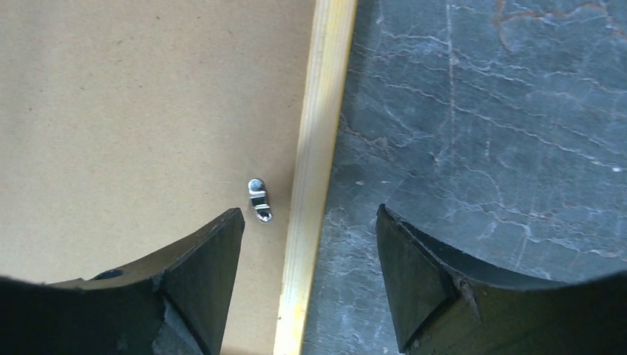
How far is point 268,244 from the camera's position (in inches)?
6.91

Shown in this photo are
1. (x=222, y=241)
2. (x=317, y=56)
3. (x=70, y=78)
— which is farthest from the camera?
(x=70, y=78)

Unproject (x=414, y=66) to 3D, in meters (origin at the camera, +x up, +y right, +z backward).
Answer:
(0.049, 0.045, -0.140)

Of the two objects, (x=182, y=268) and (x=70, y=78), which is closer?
(x=182, y=268)

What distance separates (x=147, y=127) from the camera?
0.16 m

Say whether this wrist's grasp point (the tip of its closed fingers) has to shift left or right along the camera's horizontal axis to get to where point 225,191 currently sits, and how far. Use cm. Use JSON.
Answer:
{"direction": "left", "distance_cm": 4.4}

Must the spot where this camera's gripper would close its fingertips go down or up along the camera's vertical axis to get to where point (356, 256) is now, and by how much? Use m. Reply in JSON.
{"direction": "down", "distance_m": 0.026}

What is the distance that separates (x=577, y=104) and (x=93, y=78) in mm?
223

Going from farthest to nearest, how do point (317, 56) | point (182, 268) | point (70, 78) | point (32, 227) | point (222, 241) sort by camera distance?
point (32, 227) > point (70, 78) > point (317, 56) > point (222, 241) > point (182, 268)

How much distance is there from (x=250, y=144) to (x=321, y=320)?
113 mm

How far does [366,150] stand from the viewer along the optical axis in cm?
15.5

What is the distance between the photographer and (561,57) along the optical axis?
0.13m

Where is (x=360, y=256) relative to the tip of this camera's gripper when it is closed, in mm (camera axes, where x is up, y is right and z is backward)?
(-25, 28, -24)

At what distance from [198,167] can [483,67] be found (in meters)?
0.14

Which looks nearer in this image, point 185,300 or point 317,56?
point 185,300

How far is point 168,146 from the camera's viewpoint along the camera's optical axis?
0.16 metres

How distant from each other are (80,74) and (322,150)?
124mm

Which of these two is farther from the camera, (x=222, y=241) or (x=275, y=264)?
(x=275, y=264)

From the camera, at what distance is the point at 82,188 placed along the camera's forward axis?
176mm

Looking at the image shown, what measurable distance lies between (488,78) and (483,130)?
0.02m

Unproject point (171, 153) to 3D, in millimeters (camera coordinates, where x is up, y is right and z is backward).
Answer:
(13, -73, -165)

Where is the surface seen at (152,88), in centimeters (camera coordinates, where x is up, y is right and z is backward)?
(4.4, -7.7, -15.5)

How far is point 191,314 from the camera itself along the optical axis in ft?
0.28

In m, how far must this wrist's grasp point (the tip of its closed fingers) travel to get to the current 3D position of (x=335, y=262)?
0.04

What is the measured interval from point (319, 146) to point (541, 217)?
11.3 cm

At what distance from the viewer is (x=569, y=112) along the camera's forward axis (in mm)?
137

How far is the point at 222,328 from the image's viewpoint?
11.7 cm
